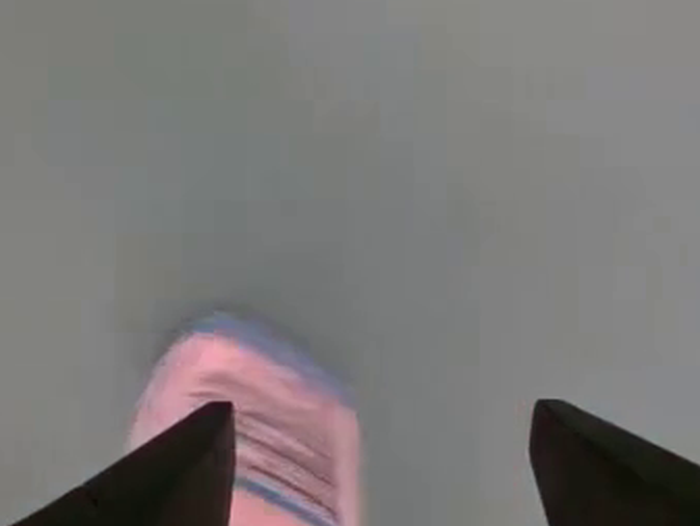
**Sideways move to line up with the white bottle located at (293,418), please.**
left by 1.7 cm

**Question for the scene: gripper goes 14 cm ahead in its facing direction — is the white bottle located at (293,418) still beyond it? Answer yes or no.**
no

